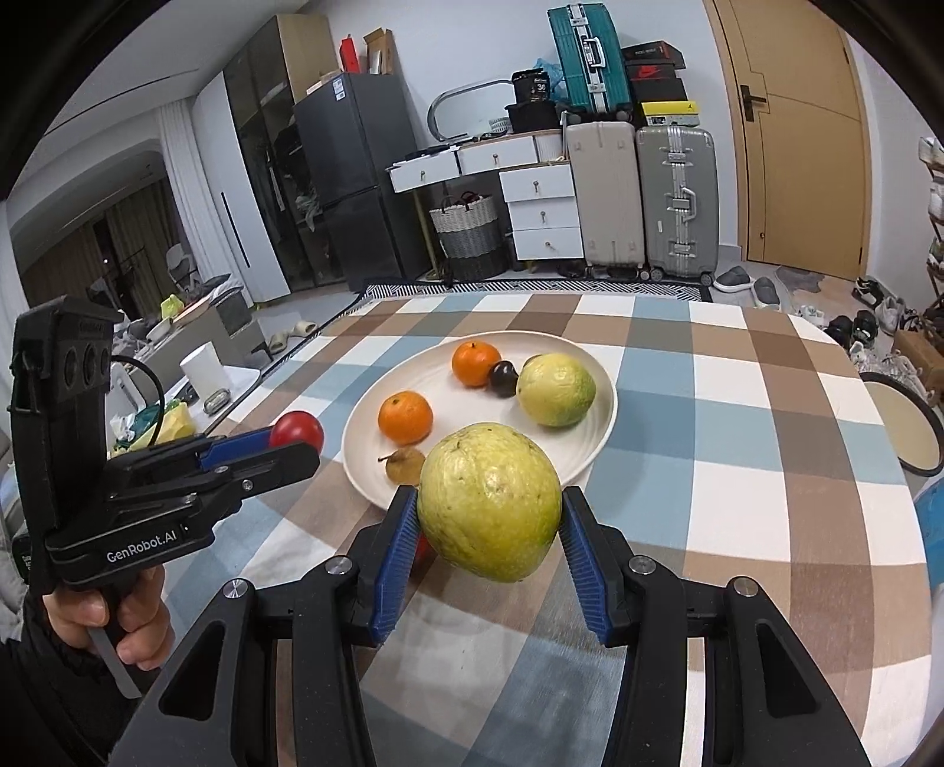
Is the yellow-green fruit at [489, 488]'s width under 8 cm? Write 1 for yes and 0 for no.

1

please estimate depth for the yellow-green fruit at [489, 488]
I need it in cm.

10

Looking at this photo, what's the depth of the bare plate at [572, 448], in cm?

26

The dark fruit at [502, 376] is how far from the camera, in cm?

31

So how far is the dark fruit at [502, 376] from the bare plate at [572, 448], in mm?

89

